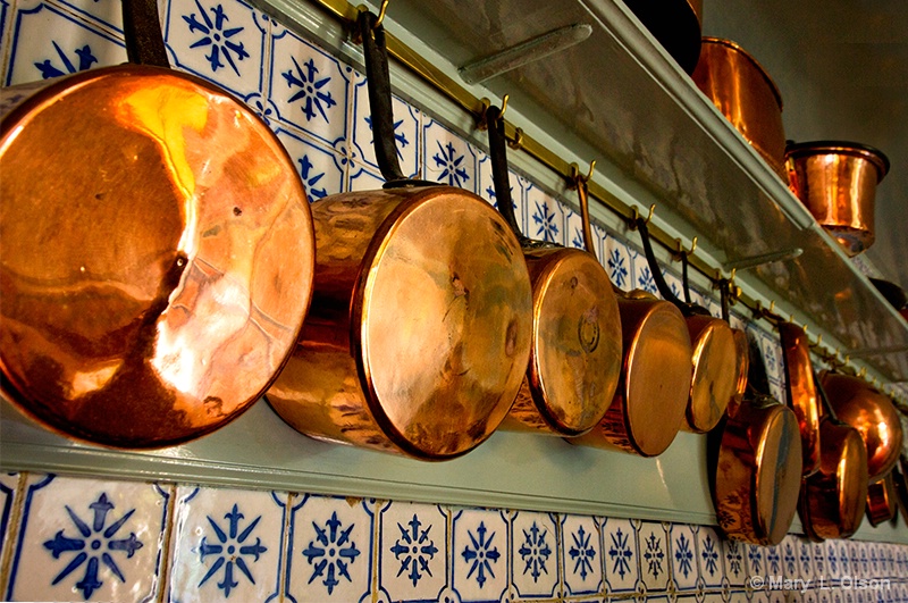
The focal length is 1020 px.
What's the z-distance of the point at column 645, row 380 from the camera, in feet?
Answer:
4.2 feet or so.
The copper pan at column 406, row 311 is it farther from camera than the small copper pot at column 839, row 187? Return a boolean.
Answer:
False
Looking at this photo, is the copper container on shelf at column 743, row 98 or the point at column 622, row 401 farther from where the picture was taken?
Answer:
The copper container on shelf at column 743, row 98 is the farther one.
